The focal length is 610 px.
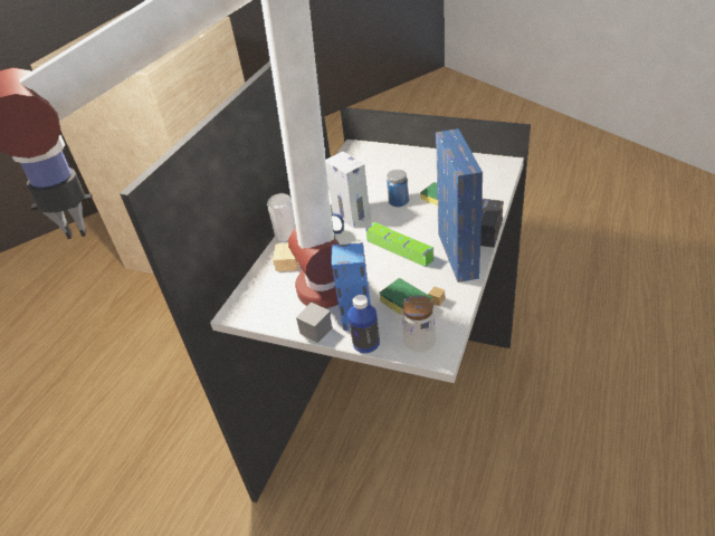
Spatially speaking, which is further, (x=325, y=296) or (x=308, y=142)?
(x=325, y=296)

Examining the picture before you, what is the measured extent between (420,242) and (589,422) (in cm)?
111.4

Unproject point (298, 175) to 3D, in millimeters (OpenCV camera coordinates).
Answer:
(-122, -192, 1286)

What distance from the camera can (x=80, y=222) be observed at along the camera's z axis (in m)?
1.162

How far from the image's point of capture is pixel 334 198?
5.661ft

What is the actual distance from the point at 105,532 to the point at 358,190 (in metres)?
1.446

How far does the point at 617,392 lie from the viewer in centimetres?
227.8

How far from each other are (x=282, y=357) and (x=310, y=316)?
0.751m

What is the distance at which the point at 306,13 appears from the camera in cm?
109.8

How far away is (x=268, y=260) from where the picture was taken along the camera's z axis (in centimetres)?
165.6

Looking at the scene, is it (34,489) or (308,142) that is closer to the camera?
(308,142)

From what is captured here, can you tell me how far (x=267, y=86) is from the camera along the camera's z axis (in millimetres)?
1730

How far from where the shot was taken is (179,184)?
1436 millimetres

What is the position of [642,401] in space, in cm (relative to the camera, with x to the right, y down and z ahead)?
(106.3, 49.7, 223.6)

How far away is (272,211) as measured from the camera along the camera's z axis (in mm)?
1646

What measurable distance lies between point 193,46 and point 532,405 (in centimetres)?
194.3

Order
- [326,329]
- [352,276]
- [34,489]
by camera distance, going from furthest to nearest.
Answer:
1. [34,489]
2. [326,329]
3. [352,276]
